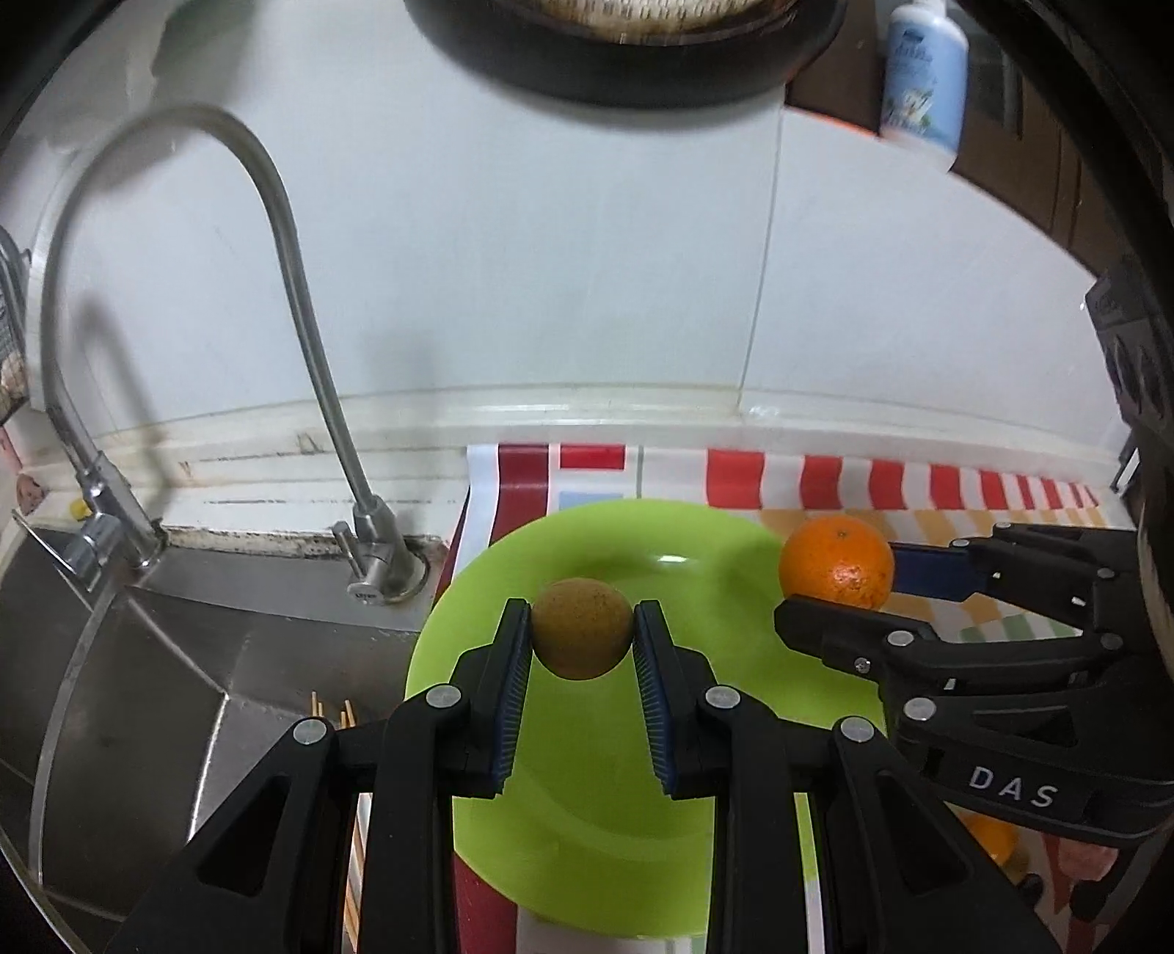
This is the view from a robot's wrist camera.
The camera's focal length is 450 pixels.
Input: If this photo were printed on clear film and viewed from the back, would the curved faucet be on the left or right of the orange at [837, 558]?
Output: Right.
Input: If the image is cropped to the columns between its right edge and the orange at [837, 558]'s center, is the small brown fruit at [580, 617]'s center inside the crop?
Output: No.
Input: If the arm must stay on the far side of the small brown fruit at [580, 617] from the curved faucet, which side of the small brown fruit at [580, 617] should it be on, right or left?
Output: Right.
